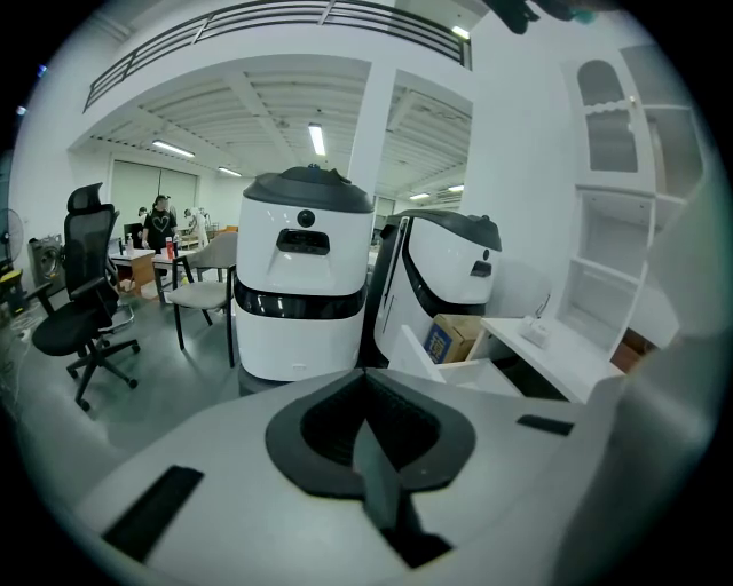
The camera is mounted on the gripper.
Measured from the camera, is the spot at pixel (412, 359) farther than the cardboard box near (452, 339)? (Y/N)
N.
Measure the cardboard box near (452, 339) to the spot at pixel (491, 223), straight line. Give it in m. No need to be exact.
Around 0.61 m.
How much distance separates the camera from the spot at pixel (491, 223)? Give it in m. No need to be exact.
The depth is 0.68 m.
